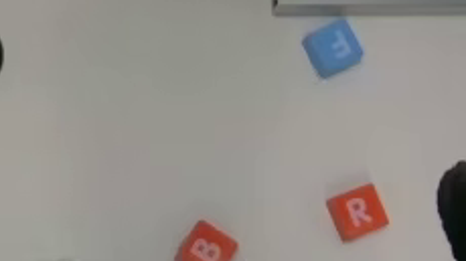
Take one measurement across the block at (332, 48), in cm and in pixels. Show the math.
Physical size ≈ 3.5 cm
Edge pixels: (311, 60), (356, 37)
Size in the image = sqrt((356 - 311)^2 + (60 - 37)^2) = 51 px
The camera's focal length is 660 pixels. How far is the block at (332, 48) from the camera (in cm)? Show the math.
Distance = focal length * physical size / size in the image = 660 * 3.5 / 51 = 45.3 cm
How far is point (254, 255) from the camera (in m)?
0.435
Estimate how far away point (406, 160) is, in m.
0.453
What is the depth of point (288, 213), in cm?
44.1
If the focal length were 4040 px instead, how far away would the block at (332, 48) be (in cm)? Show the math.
Distance = focal length * physical size / size in the image = 4040 * 3.5 / 51 = 277.3 cm
